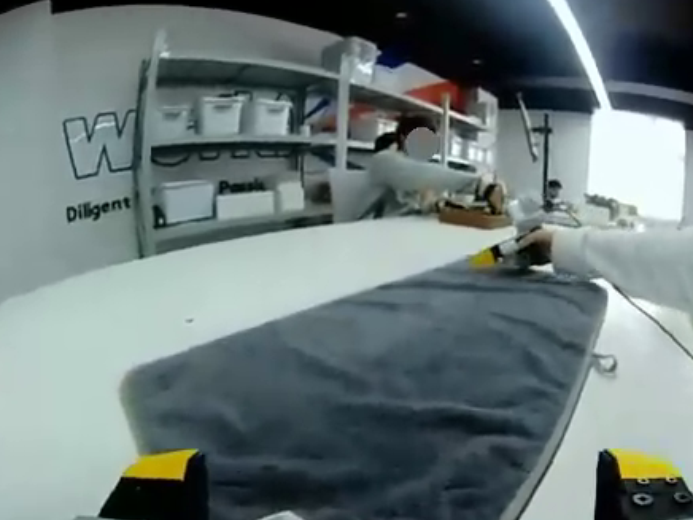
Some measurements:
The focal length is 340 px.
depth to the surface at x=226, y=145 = 258.1 centimeters
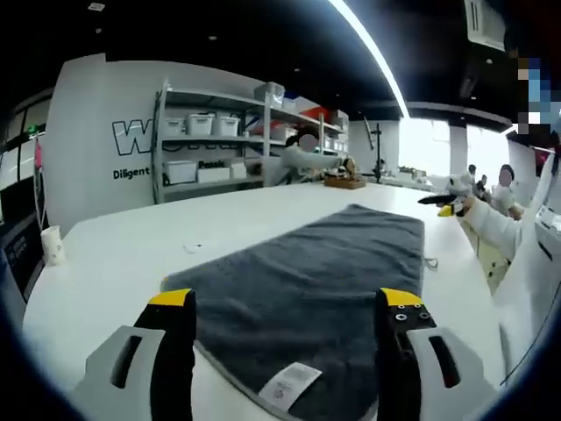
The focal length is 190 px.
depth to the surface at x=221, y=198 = 91.7 centimeters
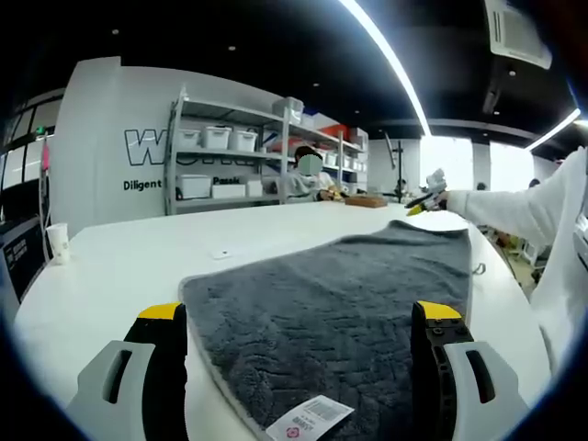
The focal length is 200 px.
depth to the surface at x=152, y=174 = 186.3 centimeters
